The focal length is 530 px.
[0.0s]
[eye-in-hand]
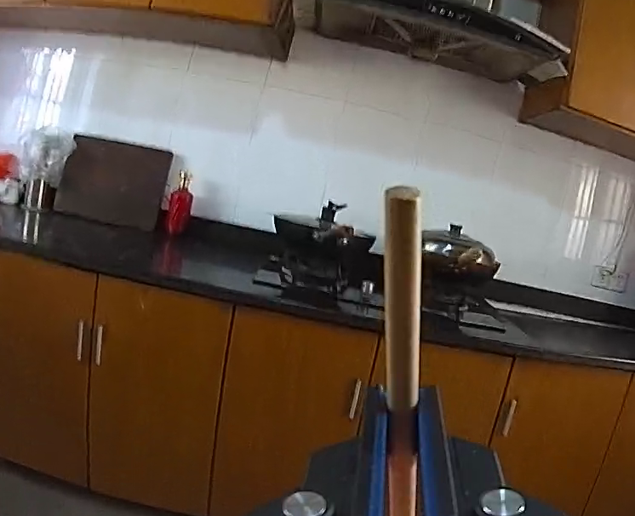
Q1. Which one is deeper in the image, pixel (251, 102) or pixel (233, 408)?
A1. That would be pixel (251, 102).

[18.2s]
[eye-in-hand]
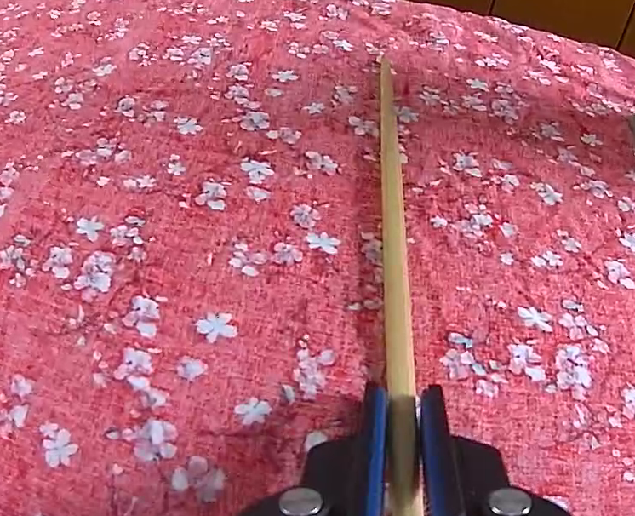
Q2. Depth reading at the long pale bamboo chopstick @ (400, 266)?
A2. The long pale bamboo chopstick @ (400, 266) sits about 0.5 ft away.

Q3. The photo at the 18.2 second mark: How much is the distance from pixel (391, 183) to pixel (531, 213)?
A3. It's about 0.2 ft.

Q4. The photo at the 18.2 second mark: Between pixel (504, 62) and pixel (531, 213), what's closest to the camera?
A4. Going with pixel (531, 213).

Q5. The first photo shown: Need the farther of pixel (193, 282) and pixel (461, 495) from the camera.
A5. Pixel (193, 282), it's more distant.

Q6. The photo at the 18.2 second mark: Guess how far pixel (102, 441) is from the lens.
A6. Close to 0.4 ft.

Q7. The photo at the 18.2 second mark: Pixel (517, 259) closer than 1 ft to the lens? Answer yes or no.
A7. Yes

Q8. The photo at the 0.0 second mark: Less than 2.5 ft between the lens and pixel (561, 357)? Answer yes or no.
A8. No

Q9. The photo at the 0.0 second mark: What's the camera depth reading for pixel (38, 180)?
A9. 5.9 ft or so.

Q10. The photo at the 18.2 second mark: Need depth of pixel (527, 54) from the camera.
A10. 0.9 ft from the camera.

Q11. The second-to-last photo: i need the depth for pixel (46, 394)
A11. It's 4.5 ft away.

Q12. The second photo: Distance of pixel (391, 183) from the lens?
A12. Estimated at 0.6 ft.

